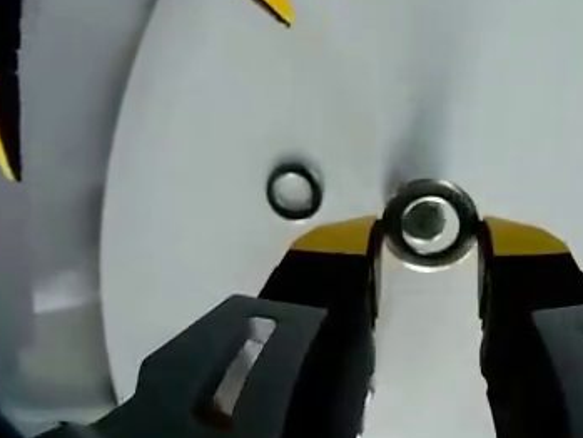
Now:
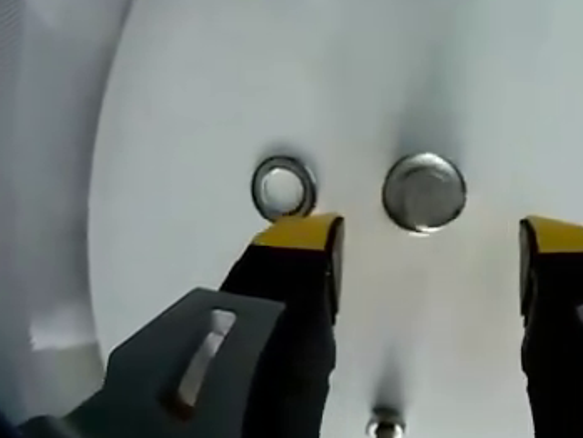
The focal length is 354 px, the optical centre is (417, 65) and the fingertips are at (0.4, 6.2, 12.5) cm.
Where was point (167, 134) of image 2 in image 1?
[187, 134]
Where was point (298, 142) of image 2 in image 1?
[309, 152]
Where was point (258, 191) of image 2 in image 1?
[273, 193]
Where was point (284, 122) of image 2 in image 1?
[298, 135]
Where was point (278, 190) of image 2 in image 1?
[291, 192]
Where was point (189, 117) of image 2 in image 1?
[209, 122]
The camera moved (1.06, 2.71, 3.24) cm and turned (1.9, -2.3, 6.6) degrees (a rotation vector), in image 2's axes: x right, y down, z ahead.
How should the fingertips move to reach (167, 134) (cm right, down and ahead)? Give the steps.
Same point in image 1: (187, 134)
Lens distortion: too large to triangulate
Depth by eye ≈ 16.7 cm
Right of the camera ≈ -14.6 cm
Down from the camera ≈ 4.0 cm
From the fingertips = (right, down, depth) − fingertips = (-14.6, 4.0, 16.7) − (0.4, 6.2, 12.5) = (-15.0, -2.2, 4.2) cm
Would closing now pinch that exact spot? no
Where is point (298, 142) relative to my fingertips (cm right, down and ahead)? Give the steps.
Same point in image 1: (309, 152)
Lens distortion: small
Without the rotation = (309, 152) rotated by (-1.9, 2.3, -6.6) degrees = (335, 175)
Disparity in x = 335 − 298 = 37 px
Pixels from centre = 335 − 417 = -82 px
Depth = (focal length × move right − pixels from centre × move ahead) / disparity = (354 × 1.06 − (-82) × 3.24) / 37 = (375.24 − (-265.68)) / 37 = 640.92 / 37 = 17.3 cm
Right of the camera ≈ -6.2 cm
Down from the camera ≈ 4.0 cm
From the fingertips = (right, down, depth) − fingertips = (-6.2, 4.0, 17.3) − (0.4, 6.2, 12.5) = (-6.6, -2.2, 4.8) cm
Would closing now pinch that exact spot? no
